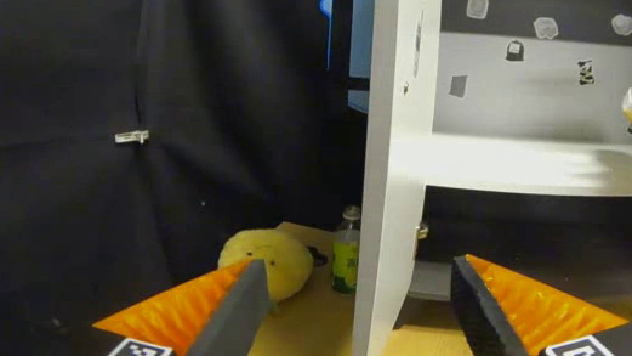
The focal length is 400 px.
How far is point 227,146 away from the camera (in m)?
0.99

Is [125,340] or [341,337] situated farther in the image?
[341,337]

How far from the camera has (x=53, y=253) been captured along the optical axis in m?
0.71

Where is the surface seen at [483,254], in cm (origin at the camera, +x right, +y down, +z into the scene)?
(26.2, 15.5, 58.4)

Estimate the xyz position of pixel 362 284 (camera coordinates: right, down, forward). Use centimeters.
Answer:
(3.2, 9.2, 28.1)

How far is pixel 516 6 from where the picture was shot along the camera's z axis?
57.0 cm

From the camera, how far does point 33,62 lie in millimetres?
598

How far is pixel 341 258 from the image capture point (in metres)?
0.71

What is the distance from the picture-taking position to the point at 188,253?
104.6cm

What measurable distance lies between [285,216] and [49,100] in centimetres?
66.3

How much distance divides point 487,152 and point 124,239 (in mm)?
863

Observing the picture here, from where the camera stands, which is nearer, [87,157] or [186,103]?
[87,157]

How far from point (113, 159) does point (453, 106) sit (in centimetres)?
77.9

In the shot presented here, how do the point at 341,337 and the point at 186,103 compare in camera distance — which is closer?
the point at 341,337

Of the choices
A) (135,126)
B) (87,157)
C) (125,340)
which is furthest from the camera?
(135,126)

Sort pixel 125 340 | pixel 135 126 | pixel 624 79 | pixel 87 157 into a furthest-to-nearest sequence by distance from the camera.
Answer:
pixel 135 126
pixel 87 157
pixel 624 79
pixel 125 340

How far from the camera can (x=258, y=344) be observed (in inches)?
22.13

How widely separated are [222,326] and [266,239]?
56.5 centimetres

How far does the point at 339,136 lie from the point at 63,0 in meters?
0.73

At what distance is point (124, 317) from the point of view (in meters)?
0.11

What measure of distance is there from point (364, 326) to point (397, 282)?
10.2 cm

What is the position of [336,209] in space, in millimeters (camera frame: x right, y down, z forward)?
(51, 93, 995)

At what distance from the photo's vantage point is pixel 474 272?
13.7cm
